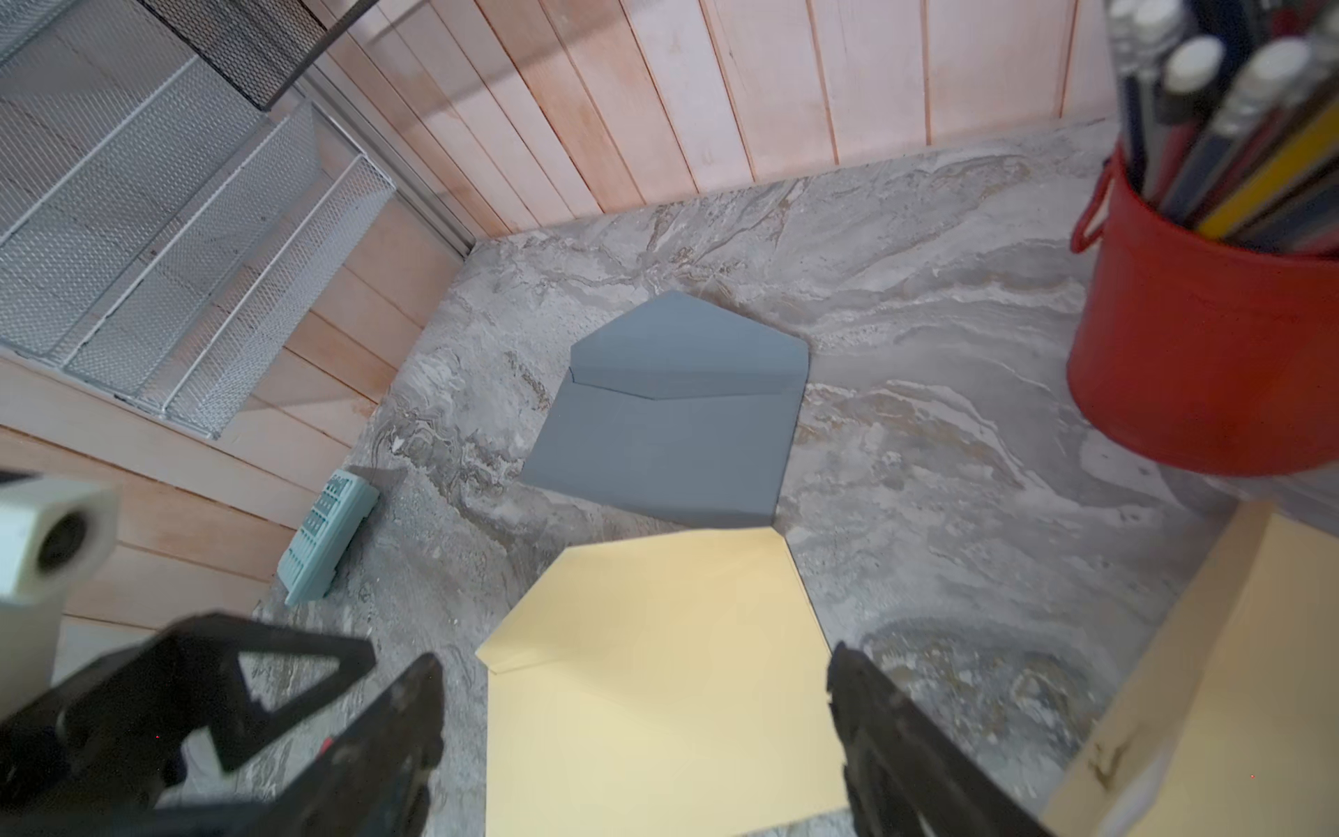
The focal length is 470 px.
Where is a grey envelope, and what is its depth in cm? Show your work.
Location: (667, 431)
Edges: (642, 513), (698, 299)
Apparent size = √((698 − 642)² + (513 − 299)²) = 221 px
Physical size ≈ 17.7 cm
Distance = focal length × physical size ÷ apparent size = 470 × 17.7 ÷ 221 = 37.6 cm
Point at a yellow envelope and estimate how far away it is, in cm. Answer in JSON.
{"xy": [657, 658], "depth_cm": 27.5}
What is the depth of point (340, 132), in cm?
56.0
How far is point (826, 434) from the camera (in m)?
0.29
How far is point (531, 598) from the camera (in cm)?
34.2
